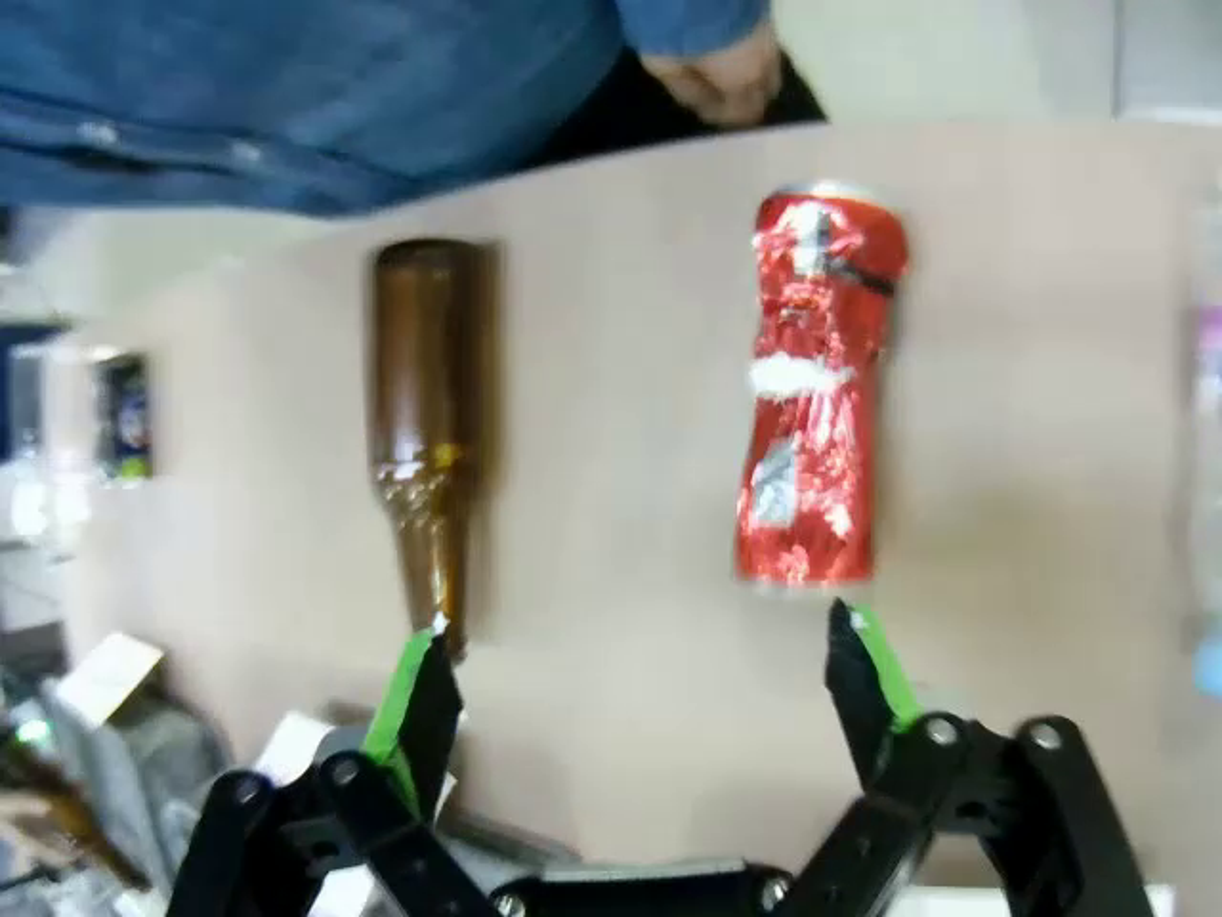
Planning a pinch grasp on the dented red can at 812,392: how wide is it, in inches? approx. 1.7 inches
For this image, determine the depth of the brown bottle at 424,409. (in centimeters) approx. 29.5 centimeters
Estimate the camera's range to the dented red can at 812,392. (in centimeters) approx. 21.5 centimeters
